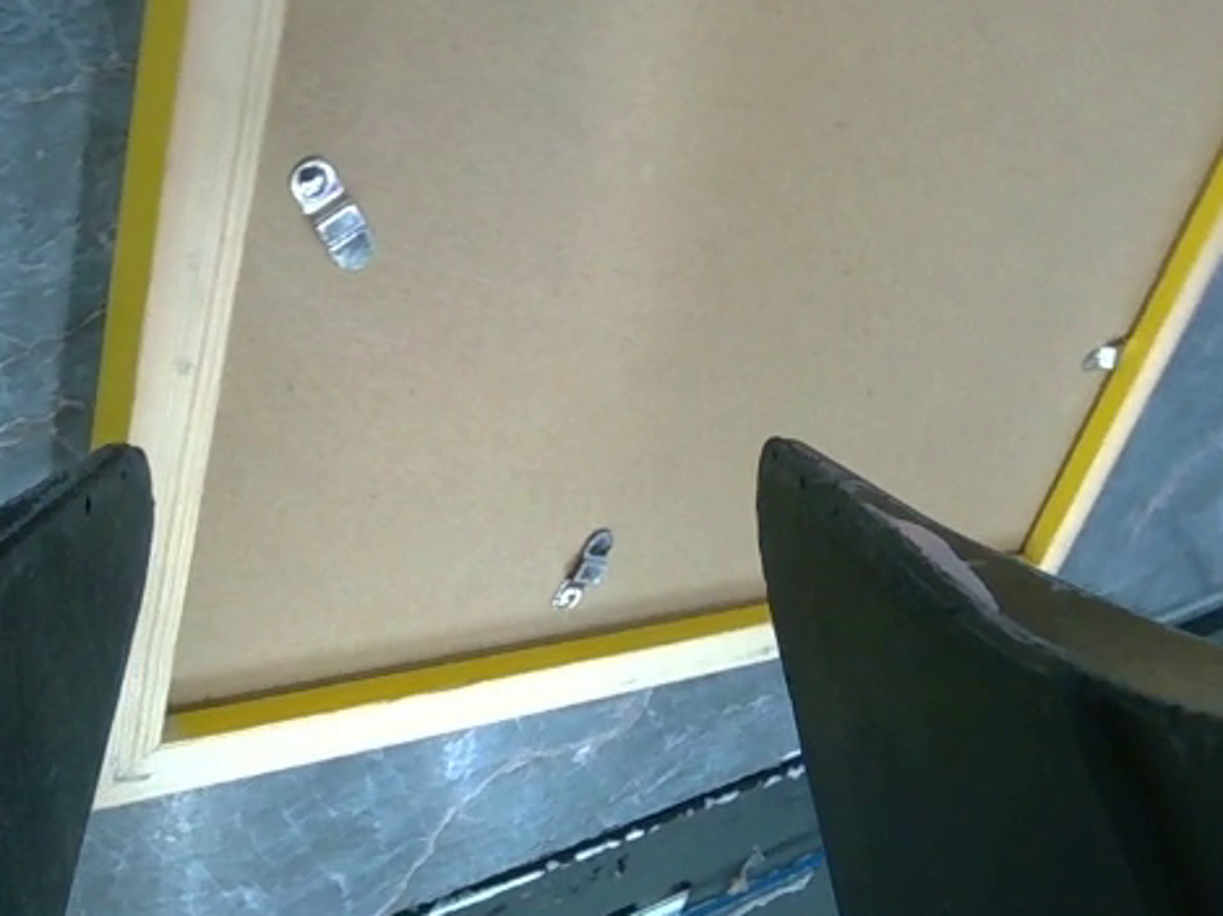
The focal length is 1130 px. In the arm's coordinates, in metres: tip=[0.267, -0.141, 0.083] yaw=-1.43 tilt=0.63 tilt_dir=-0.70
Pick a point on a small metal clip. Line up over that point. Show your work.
Small metal clip: pixel (319, 191)
Where the gripper would land: (268, 279)
Offset right in the image: about 0.010 m
Offset up in the image: about 0.015 m
Image right, in the arm's axes = (cos(yaw), sin(yaw)) = (cos(-1.43), sin(-1.43)) = (0.140, -0.990)
Image up, in the arm's axes = (-sin(yaw), cos(yaw)) = (0.990, 0.140)
Move = offset right * image right + offset up * image up = 0.010 * (0.140, -0.990) + 0.015 * (0.990, 0.140) = (0.016, -0.008) m
New position = tip + move = (0.267, -0.141) + (0.016, -0.008) = (0.283, -0.149) m
Length of the move = sqrt(0.016^2 + (-0.008)^2) = 0.018 m
Lined up before moving (within 0.02 m)? 0.018 < 0.02, so yes
